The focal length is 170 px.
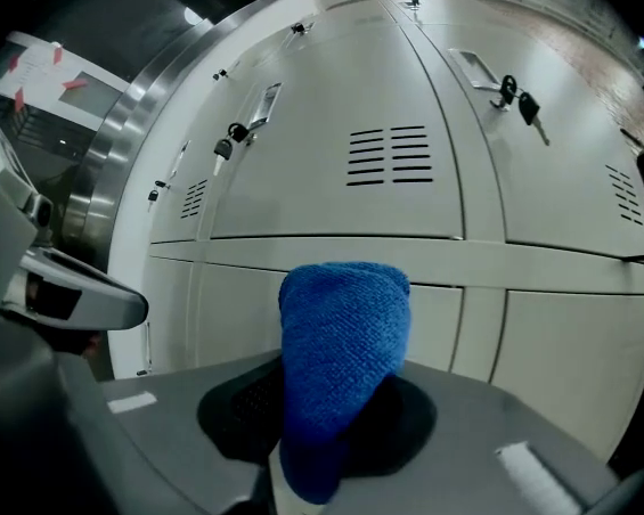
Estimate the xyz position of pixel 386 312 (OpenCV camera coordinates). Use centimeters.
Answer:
(2.6, 2.2, 6.4)

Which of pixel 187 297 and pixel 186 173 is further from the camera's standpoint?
pixel 186 173

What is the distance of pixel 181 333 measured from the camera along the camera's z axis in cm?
20.2

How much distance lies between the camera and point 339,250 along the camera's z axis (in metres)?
0.127

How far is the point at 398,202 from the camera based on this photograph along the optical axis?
0.379ft

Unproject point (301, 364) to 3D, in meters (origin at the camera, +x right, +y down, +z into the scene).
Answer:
(-0.009, 0.044, 0.064)

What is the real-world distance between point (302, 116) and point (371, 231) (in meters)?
0.168

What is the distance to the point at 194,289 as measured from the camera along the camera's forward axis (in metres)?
0.199

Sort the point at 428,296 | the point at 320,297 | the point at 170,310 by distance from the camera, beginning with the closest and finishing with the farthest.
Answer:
the point at 320,297
the point at 428,296
the point at 170,310

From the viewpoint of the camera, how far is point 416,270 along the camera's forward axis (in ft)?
0.340

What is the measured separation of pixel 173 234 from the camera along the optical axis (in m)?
0.258

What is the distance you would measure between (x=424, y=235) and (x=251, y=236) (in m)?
0.155

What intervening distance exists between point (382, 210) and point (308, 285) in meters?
0.078

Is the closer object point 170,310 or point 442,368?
point 442,368

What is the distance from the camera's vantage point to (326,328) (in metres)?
0.067

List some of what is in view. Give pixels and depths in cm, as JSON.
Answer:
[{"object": "blue cloth", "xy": [339, 341], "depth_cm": 6.2}]

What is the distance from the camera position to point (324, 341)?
0.064 metres

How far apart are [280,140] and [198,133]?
0.333 metres
